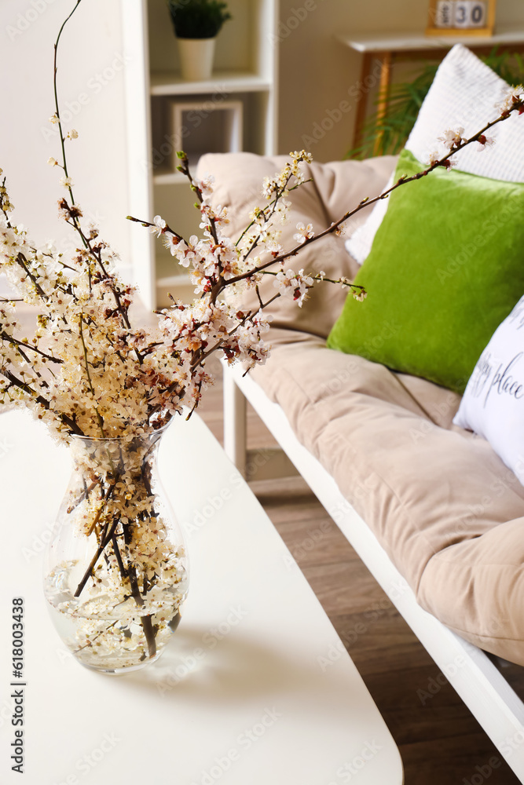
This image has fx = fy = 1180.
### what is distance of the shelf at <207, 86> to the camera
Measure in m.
3.409 m

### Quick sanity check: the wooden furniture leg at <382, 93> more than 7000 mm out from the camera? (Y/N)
N

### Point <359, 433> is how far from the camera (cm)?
230.2 cm

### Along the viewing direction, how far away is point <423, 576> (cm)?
210.3 cm

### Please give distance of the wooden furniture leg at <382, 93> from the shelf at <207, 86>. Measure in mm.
520 mm

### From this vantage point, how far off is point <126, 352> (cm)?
181.9 cm

